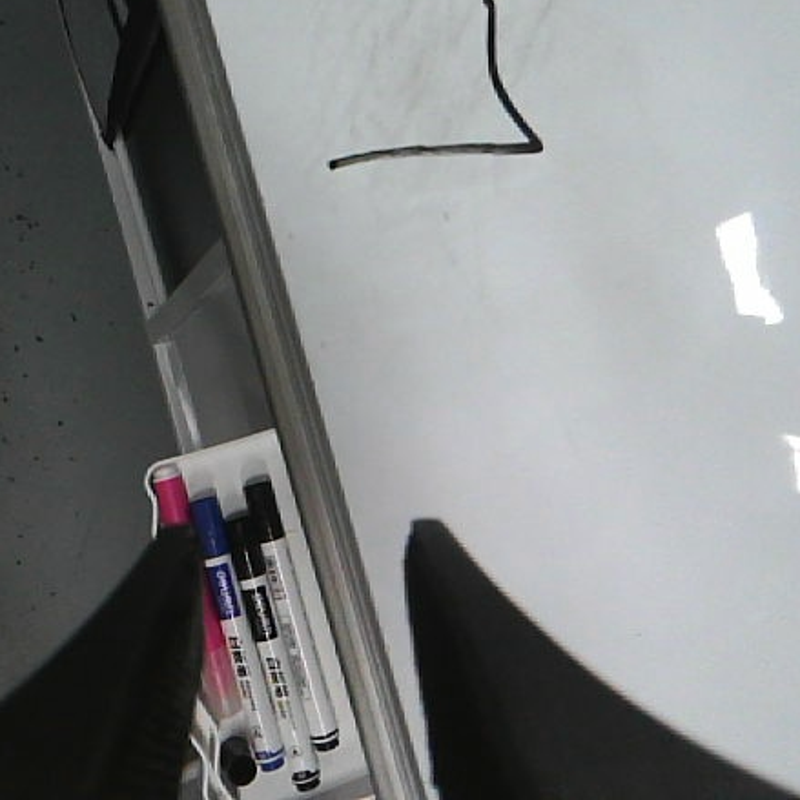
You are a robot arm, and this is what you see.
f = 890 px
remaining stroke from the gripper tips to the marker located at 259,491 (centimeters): 32
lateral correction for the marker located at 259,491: left
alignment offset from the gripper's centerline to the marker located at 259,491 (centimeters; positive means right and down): [-2, 17]
